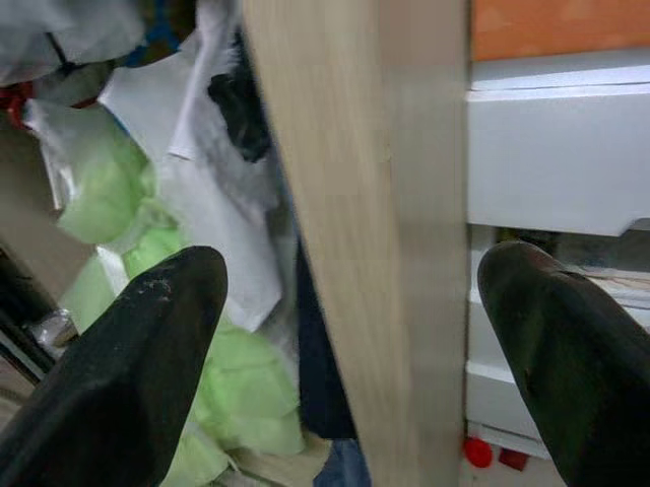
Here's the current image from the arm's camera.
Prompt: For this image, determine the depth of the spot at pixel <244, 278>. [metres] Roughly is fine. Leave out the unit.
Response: 0.43

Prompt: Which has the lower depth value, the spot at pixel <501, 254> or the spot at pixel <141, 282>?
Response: spot at pixel <141, 282>

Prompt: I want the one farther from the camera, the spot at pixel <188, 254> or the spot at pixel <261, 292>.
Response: spot at pixel <261, 292>

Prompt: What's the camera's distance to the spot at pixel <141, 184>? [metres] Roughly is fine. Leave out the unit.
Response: 0.53

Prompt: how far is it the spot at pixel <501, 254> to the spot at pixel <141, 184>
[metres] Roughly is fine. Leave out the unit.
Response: 0.52

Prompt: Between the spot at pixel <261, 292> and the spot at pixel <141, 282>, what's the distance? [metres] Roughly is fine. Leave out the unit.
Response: 0.37

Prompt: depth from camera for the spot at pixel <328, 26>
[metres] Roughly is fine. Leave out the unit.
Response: 0.12

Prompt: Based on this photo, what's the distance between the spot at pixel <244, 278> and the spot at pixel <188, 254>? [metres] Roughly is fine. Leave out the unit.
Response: 0.35

